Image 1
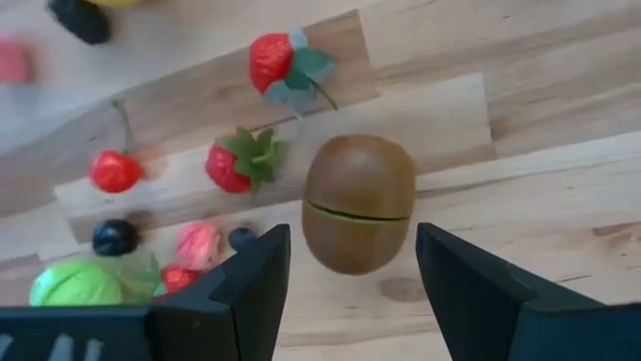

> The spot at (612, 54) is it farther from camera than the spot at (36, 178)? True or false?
false
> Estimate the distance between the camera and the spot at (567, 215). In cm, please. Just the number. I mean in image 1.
16.7
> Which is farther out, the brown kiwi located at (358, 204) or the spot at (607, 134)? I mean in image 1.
spot at (607, 134)
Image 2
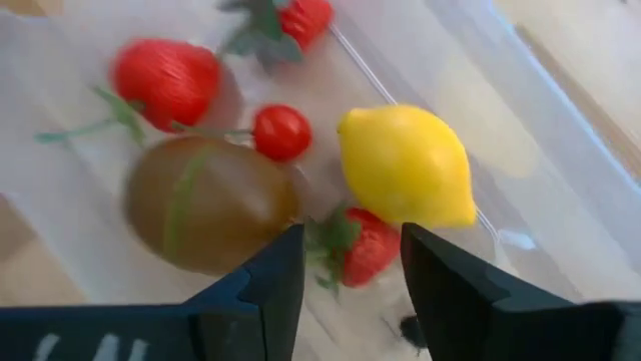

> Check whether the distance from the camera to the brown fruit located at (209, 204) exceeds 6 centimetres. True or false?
true
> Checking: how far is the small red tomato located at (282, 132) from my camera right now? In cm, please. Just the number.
13.1
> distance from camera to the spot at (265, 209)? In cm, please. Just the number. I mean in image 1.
19.4
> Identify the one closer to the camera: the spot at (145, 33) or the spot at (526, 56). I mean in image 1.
spot at (526, 56)
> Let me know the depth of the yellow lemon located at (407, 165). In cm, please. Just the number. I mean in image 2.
11.0
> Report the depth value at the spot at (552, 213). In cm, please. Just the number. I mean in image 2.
16.0
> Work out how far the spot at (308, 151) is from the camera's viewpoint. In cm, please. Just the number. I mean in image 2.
15.9
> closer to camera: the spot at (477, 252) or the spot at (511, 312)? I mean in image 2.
spot at (511, 312)
